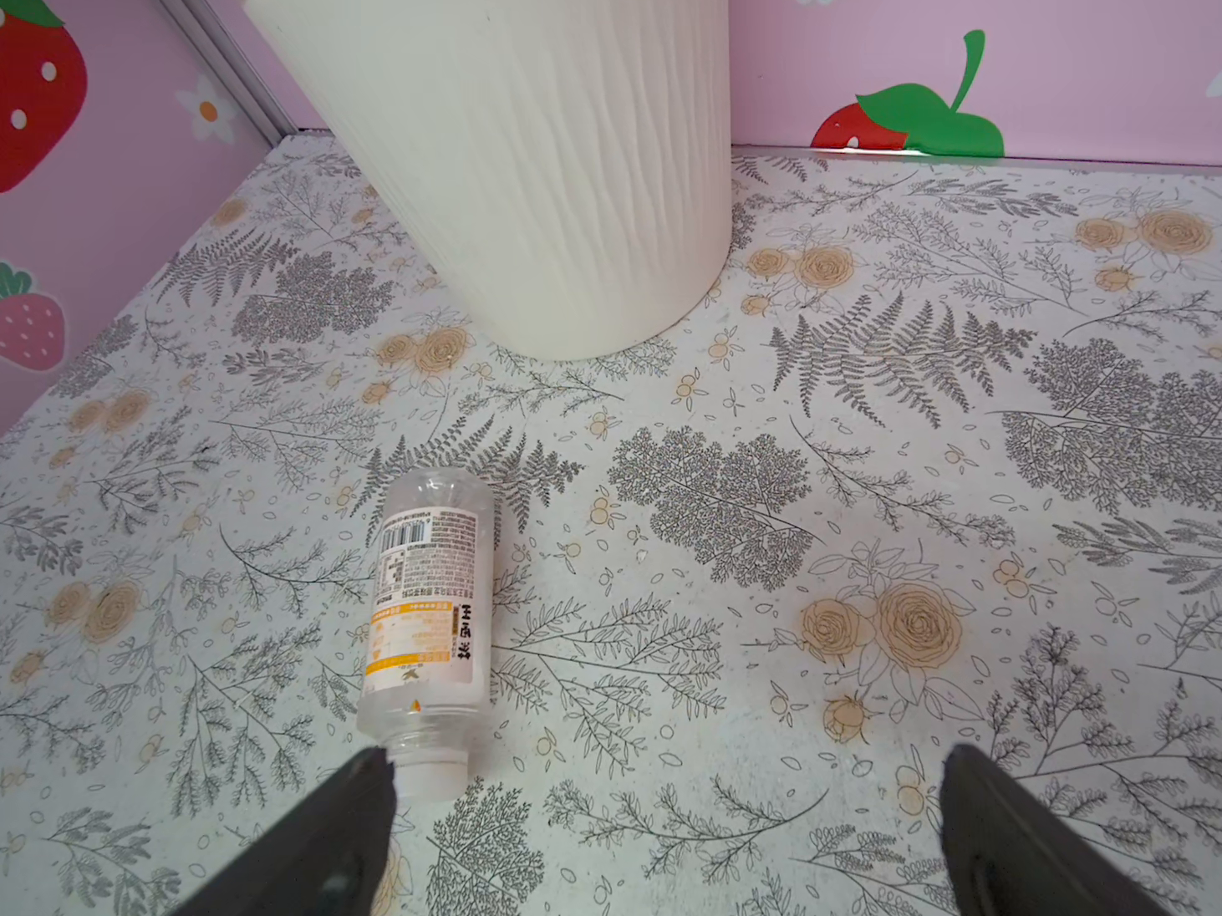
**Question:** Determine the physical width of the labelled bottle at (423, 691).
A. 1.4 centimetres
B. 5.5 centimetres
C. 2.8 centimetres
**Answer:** B

